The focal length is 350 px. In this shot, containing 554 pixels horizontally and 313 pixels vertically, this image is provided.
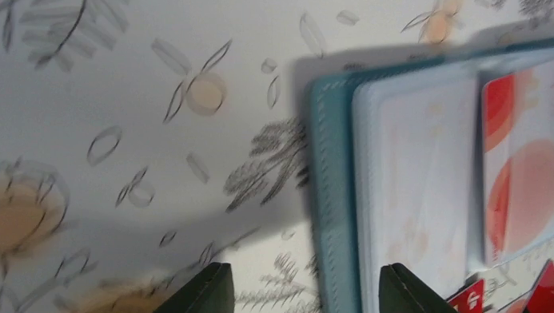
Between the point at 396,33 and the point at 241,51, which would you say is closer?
the point at 241,51

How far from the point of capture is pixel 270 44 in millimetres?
91

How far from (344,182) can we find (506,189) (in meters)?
0.083

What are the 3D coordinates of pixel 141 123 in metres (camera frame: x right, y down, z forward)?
(-0.030, -0.007, 0.080)

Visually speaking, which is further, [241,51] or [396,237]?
[396,237]

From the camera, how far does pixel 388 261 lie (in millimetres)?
119

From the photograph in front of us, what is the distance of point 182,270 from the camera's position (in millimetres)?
92

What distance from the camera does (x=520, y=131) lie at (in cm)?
13.4

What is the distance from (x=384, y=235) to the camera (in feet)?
0.378

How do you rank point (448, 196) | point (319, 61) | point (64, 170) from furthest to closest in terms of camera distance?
1. point (448, 196)
2. point (319, 61)
3. point (64, 170)

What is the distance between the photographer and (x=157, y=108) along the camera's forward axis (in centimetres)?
8.1

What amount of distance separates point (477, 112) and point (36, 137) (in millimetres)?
135

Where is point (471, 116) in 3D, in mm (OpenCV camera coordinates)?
(72, -15, 123)

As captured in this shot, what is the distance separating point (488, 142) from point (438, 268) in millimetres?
54

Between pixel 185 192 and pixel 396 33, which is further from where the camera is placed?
pixel 396 33

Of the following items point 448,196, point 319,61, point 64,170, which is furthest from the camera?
point 448,196

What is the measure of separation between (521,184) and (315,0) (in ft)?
0.396

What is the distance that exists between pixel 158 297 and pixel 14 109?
5.4cm

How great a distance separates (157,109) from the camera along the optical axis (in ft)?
0.266

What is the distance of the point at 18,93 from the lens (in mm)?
69

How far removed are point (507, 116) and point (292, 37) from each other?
9.5 cm

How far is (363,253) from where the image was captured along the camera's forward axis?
0.377 feet

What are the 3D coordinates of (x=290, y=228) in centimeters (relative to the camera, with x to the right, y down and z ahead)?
(0.4, 2.2, 10.6)
